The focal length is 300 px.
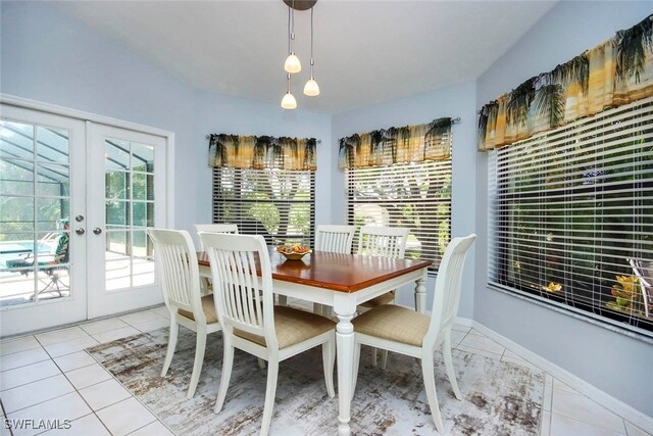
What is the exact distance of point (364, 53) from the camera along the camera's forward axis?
2797mm

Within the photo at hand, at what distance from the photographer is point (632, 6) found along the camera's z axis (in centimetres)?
163

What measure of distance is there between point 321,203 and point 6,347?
331cm

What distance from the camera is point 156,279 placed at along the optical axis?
344cm

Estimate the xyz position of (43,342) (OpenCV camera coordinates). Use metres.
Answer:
(-2.29, 1.00, 2.45)

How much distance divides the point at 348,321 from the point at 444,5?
2237 millimetres

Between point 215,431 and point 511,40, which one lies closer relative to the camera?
point 215,431

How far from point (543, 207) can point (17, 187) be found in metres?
4.23

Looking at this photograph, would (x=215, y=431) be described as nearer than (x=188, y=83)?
Yes

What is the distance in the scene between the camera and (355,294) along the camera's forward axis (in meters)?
1.46

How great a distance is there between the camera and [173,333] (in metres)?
1.96

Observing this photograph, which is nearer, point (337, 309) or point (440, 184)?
point (337, 309)

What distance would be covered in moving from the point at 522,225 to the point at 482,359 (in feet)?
3.65

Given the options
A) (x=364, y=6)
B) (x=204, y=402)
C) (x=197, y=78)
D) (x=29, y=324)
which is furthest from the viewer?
(x=197, y=78)

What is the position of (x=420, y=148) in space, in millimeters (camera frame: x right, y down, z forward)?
(1059, -778, 3402)

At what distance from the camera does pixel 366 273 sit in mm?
1723

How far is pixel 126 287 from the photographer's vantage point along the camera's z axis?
125 inches

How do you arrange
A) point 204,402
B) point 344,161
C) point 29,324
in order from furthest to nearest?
1. point 344,161
2. point 29,324
3. point 204,402

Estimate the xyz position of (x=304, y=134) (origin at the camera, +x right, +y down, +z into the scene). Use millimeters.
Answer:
(-302, -1153, 4180)

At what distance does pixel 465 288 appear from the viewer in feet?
10.2

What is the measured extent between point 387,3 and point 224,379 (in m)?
2.62

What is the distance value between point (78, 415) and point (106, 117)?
2551 millimetres

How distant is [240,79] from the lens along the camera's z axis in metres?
3.37
